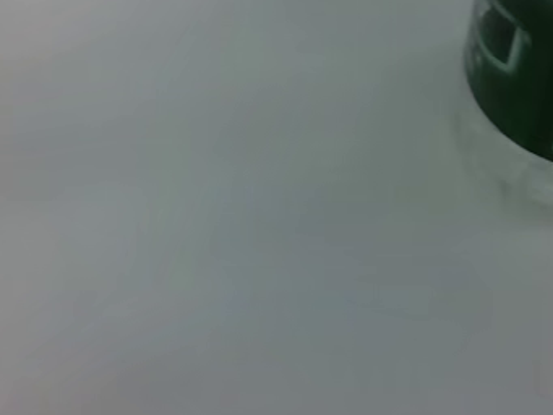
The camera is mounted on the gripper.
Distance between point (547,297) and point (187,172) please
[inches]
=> ~3.8 in
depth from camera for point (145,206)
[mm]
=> ~257 mm
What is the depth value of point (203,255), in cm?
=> ~24.9 cm
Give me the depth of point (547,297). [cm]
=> ~23.9 cm
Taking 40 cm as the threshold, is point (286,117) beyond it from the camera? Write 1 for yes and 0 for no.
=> 0
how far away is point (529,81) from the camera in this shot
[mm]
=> ~205 mm
